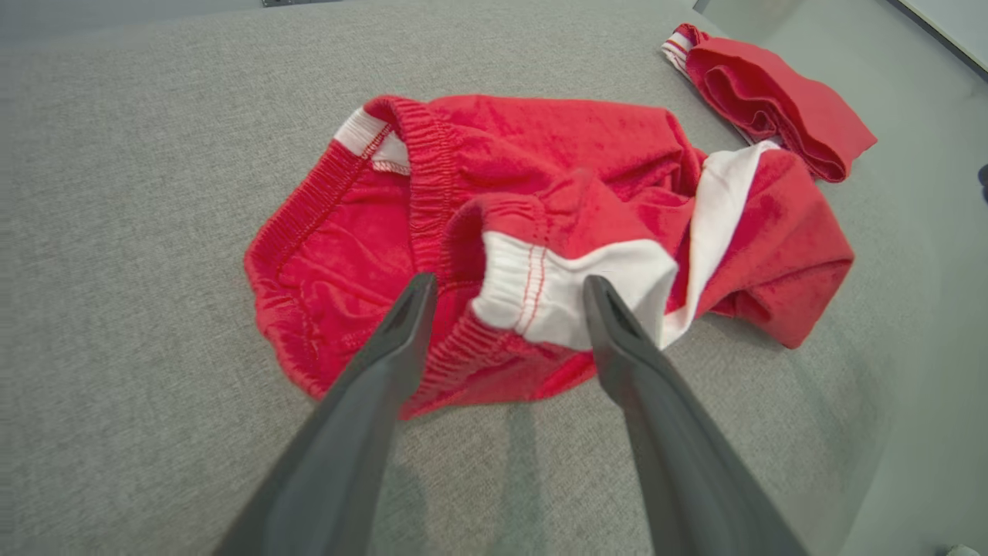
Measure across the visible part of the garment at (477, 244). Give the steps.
True size: about 23.8 cm
Endpoints: (249, 277), (821, 196)
Size in pixels = sqrt((821 - 249)^2 + (277 - 196)^2) = 578 px
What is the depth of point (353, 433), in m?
0.064
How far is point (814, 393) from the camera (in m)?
0.216
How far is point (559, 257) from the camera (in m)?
0.102
